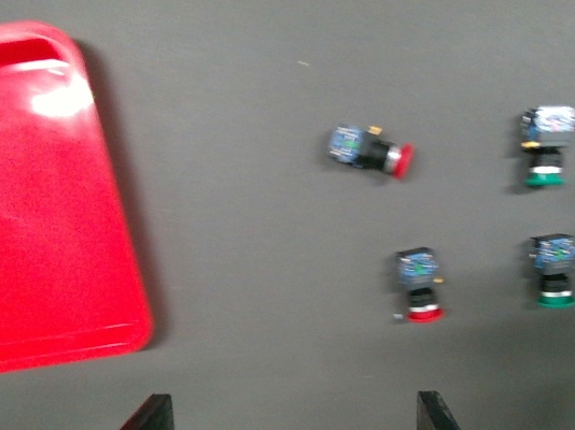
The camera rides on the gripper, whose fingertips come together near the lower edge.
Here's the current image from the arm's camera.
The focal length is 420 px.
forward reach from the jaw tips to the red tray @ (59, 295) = 30.4 centimetres
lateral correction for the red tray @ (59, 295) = left
